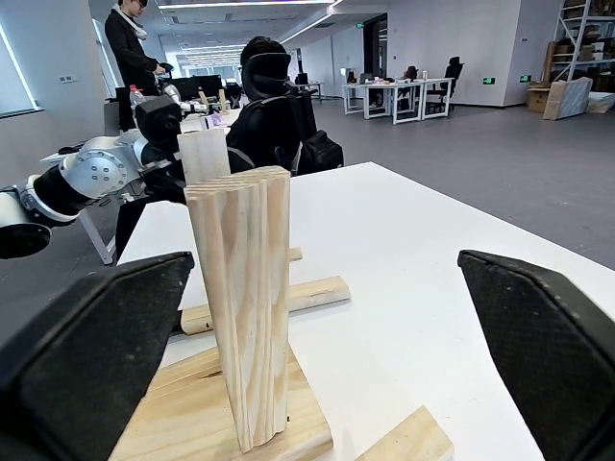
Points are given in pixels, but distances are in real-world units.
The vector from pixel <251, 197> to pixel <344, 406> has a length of 24 centimeters.
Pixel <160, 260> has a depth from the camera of 8 centimeters.
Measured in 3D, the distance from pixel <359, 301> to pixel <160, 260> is 33 centimeters.
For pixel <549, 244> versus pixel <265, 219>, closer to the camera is pixel <265, 219>.
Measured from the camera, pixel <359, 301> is 40 centimeters away.
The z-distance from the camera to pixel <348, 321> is 37 centimeters.
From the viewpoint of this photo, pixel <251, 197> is 12 centimeters away.
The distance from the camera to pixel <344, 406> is 27 centimeters.
